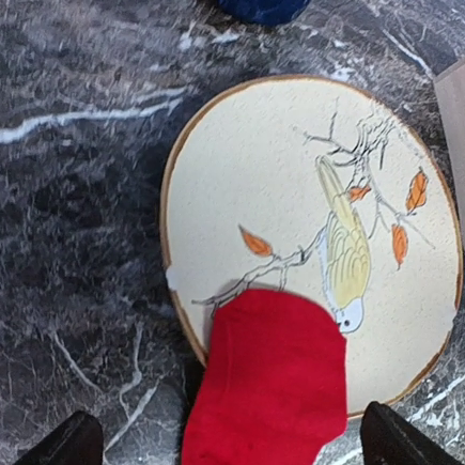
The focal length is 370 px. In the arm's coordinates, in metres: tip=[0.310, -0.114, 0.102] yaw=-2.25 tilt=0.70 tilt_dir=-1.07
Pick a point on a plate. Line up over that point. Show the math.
Plate: pixel (254, 171)
Going straight down, the gripper lands at: (175, 377)
Error right in the image ≈ 0.040 m
Error up in the image ≈ 0.108 m
Image right, in the arm's axes = (cos(yaw), sin(yaw)) = (cos(-2.25), sin(-2.25)) = (-0.628, -0.778)
Image up, in the arm's axes = (-sin(yaw), cos(yaw)) = (0.778, -0.628)
Move = error right × image right + error up × image up = 0.040 × (-0.628, -0.778) + 0.108 × (0.778, -0.628) = (0.059, -0.099) m
Target = tip + move = (0.310, -0.114) + (0.059, -0.099) = (0.369, -0.213) m
Distance to move = √(0.059² + (-0.099)²) = 0.115 m
Already lined up (within 0.02 m)? 0.115 ≥ 0.02, so no
